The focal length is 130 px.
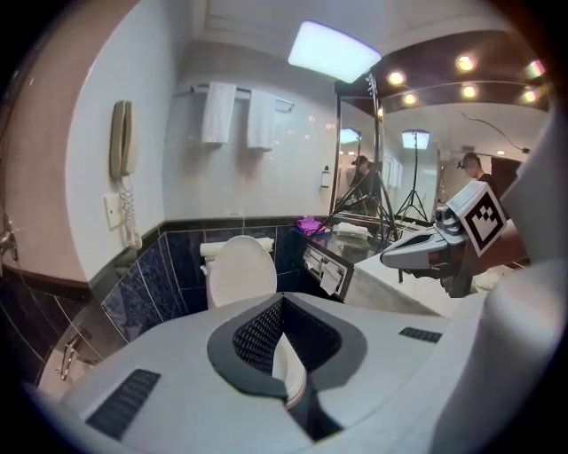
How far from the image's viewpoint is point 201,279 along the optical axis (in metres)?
0.79

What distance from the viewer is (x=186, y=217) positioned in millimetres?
666

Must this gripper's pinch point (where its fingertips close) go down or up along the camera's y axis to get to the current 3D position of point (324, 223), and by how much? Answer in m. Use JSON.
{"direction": "up", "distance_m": 0.068}

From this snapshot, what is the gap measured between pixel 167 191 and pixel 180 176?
0.362 ft

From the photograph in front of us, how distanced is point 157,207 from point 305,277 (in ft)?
3.97

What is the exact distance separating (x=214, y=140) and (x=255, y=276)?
2.353 ft

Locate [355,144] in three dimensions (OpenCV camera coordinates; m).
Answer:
(0.685, -0.746, 1.022)

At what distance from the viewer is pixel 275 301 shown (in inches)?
3.60

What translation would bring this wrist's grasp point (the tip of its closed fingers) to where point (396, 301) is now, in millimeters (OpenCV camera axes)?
(393, 209, 233)

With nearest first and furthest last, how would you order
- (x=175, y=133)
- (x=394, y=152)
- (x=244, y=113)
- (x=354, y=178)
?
(x=175, y=133), (x=244, y=113), (x=354, y=178), (x=394, y=152)

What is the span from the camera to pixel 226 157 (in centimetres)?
67.2

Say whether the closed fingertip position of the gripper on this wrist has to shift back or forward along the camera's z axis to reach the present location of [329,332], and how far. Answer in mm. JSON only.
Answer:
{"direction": "back", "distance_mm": 53}

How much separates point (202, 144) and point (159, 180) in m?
0.30

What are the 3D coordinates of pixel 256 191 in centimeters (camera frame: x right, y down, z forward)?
(-14.3, -20.6, 80.0)

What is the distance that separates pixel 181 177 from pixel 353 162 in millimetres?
1315

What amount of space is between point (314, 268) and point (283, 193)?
51.3 cm

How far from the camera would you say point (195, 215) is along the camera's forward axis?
0.69 metres

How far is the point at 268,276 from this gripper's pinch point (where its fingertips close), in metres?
0.65

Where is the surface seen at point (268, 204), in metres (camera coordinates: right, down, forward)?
(-0.076, -0.137, 0.851)

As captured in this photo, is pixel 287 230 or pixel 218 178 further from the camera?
pixel 287 230

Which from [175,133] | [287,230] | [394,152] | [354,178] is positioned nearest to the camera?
[175,133]

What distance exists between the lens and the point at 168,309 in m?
0.50

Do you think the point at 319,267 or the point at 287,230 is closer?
the point at 319,267

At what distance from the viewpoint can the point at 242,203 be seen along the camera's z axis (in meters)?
0.78

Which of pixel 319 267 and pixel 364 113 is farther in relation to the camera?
pixel 364 113

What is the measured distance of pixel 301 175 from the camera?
892mm

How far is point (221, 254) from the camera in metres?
0.60
